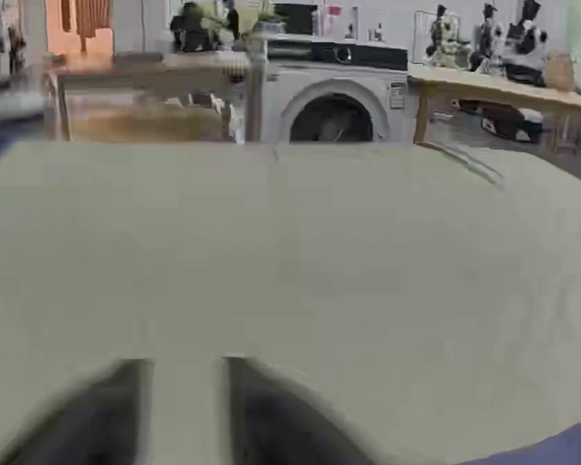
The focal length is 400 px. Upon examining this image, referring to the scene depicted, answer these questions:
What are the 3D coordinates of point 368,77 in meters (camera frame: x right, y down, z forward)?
(0.322, -0.579, 1.456)

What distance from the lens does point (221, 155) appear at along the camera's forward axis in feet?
3.064

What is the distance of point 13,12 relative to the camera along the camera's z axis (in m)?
4.259

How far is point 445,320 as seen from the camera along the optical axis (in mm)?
474

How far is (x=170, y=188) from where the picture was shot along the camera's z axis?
2.353ft

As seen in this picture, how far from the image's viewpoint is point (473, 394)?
14.70 inches

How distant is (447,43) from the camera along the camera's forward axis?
6.107 m

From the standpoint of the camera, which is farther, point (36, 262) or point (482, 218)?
point (482, 218)

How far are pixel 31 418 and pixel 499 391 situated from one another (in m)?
0.447

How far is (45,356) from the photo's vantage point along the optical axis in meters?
0.323

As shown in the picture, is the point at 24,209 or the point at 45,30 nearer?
the point at 24,209

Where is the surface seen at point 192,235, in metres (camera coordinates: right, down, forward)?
(-0.144, 0.006, 0.579)

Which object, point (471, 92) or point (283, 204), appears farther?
point (471, 92)

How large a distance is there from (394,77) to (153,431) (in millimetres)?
1507

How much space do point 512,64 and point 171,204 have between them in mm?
2397

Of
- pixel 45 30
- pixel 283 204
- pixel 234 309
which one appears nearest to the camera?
pixel 234 309

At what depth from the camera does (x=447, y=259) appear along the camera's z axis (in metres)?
0.605

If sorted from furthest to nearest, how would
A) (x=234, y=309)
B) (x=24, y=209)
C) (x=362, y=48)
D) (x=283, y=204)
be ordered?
(x=362, y=48) > (x=283, y=204) > (x=24, y=209) > (x=234, y=309)

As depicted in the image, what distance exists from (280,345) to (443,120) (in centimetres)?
493.8

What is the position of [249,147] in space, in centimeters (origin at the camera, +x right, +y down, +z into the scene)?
(-10.3, -22.1, 102.1)

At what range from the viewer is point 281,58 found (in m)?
1.364

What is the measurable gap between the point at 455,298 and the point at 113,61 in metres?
1.545

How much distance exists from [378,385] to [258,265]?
9.09 inches
